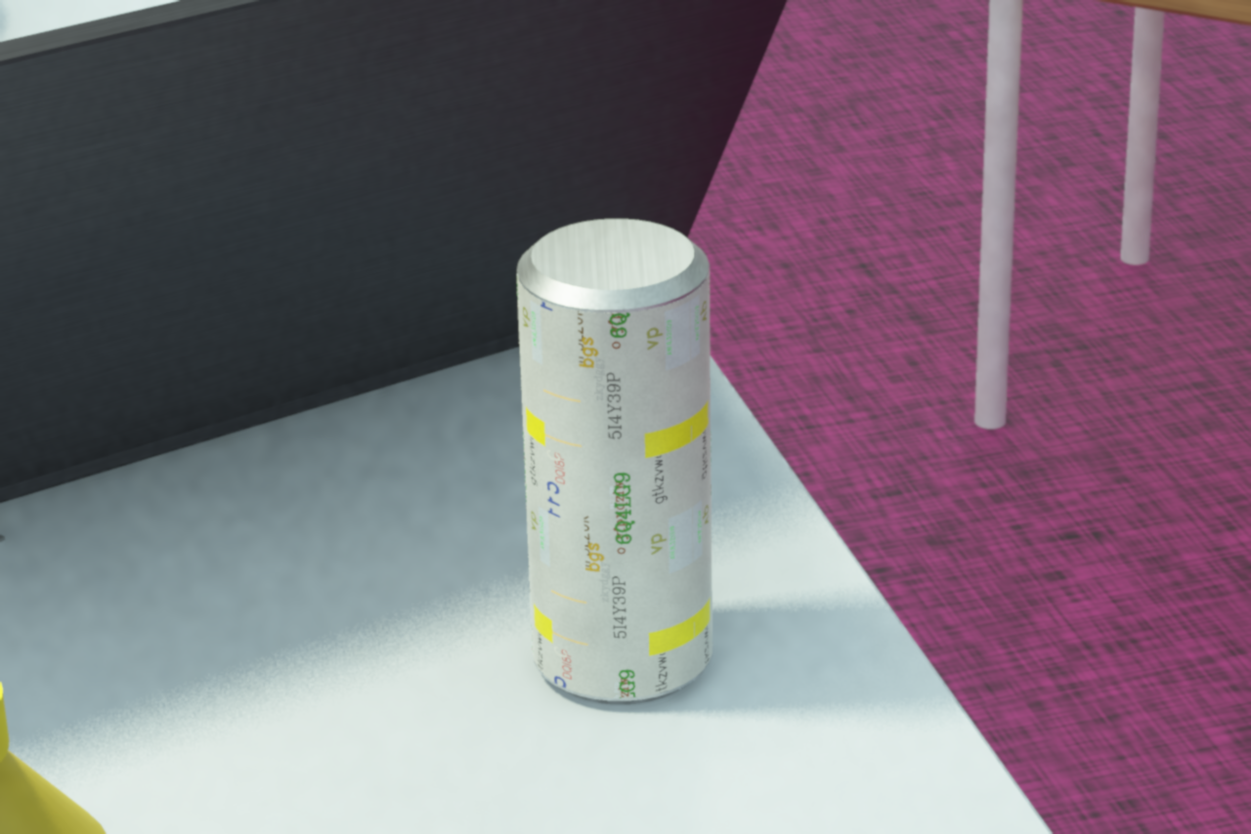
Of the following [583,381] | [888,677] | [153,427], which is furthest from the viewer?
[153,427]

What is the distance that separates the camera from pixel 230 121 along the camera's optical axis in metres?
0.93

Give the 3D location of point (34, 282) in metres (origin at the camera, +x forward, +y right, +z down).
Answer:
(0.948, -0.174, -0.040)

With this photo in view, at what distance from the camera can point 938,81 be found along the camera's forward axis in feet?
12.00

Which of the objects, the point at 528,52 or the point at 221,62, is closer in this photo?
the point at 221,62

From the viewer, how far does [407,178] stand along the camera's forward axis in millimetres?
1004

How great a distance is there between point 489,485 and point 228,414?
9.3 cm

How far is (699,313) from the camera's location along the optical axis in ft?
2.89

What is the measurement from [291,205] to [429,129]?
0.158 feet

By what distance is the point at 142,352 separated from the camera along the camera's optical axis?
101.0 centimetres

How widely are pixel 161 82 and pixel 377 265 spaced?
0.15 meters

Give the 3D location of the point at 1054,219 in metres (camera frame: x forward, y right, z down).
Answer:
(3.331, 0.443, -0.205)

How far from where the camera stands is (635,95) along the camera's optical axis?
1.03 m

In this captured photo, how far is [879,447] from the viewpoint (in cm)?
291.4

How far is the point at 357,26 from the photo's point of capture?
3.031 feet

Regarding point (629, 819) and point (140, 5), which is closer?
point (629, 819)

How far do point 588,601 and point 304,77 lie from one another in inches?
6.80

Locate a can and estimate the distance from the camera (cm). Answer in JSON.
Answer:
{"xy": [618, 458], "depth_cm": 88.8}
